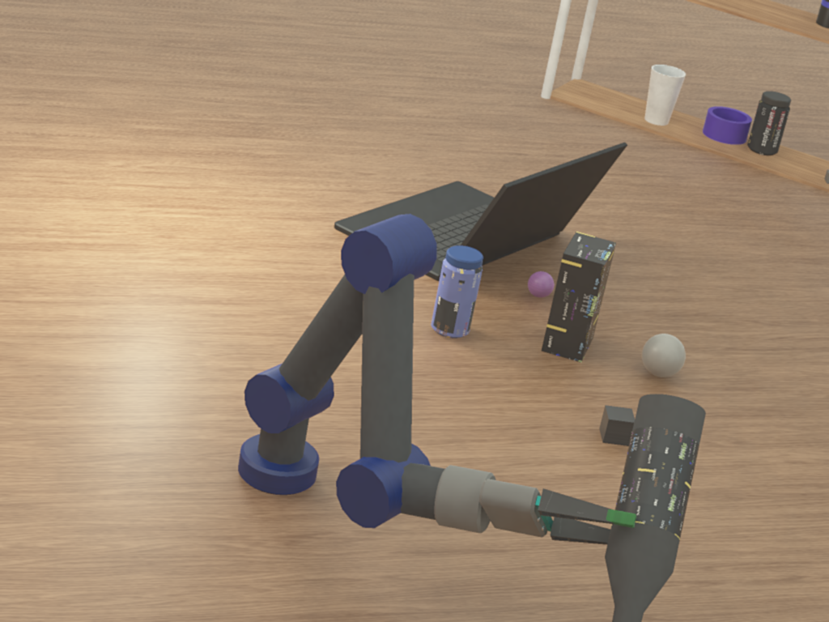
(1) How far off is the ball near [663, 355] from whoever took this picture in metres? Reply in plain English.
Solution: Estimated at 2.61 m.
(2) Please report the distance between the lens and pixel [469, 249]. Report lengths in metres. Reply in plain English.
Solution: Pixel [469, 249] sits about 2.62 m away.
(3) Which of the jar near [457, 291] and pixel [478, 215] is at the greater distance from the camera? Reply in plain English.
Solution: The farther one is pixel [478, 215].
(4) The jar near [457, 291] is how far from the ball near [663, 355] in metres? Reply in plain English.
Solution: 0.33 m or so.
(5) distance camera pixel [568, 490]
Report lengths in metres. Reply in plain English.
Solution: Estimated at 2.31 m.
